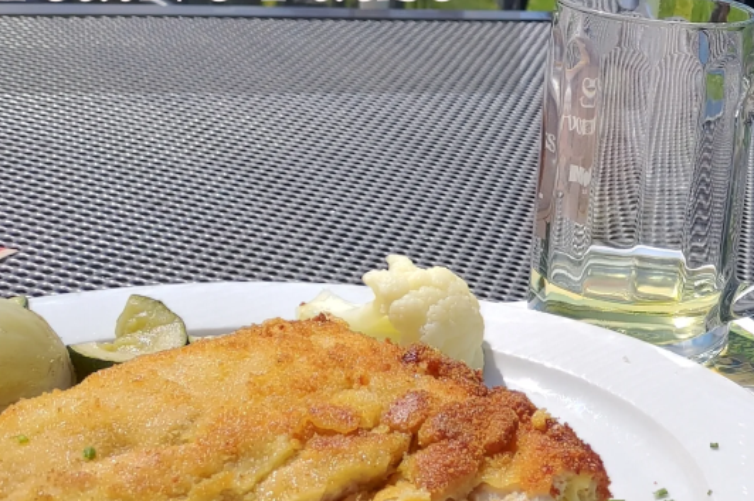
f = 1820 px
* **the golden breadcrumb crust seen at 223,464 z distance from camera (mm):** 444
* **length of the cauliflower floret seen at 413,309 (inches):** 2
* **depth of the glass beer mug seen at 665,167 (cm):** 56
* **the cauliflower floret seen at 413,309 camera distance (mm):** 527
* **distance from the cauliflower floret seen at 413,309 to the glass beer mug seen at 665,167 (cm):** 9
